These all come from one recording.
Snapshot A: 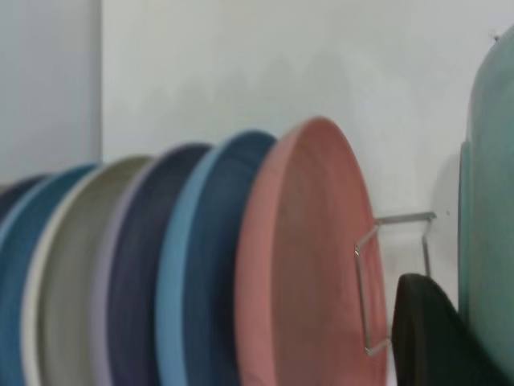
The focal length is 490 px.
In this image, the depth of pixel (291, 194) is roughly 26.9 cm.
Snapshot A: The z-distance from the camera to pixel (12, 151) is 50.1 cm.
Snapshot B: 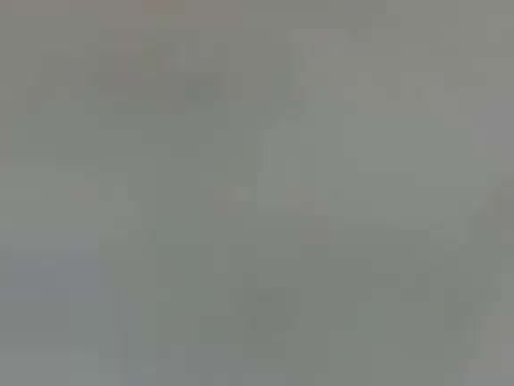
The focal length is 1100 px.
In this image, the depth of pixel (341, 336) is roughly 42.1 cm.
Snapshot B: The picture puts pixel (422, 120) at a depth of 46.1 cm.
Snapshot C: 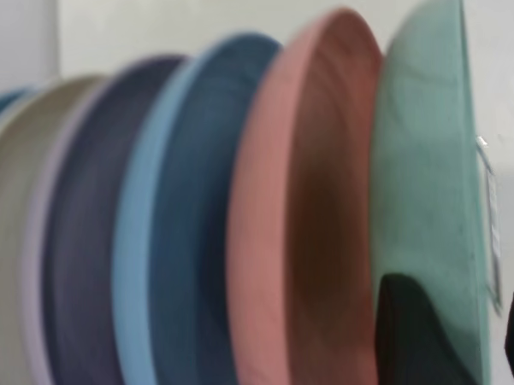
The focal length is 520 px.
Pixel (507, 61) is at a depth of 29.6 cm.
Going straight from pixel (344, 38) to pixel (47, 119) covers 12.4 cm.
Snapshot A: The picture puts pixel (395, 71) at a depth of 37.7 cm.
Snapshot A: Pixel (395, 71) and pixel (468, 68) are 5.1 cm apart.
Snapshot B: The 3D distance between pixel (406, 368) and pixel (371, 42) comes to 13.8 cm.
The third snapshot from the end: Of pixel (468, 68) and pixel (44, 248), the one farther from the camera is pixel (468, 68).
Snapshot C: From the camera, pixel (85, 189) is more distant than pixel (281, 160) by 5.2 cm.
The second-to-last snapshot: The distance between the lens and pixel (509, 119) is 47.4 cm.
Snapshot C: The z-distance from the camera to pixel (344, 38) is 21.3 cm.
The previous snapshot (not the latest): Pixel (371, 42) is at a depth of 46.6 cm.
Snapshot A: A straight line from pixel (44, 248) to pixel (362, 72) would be 26.5 cm long.
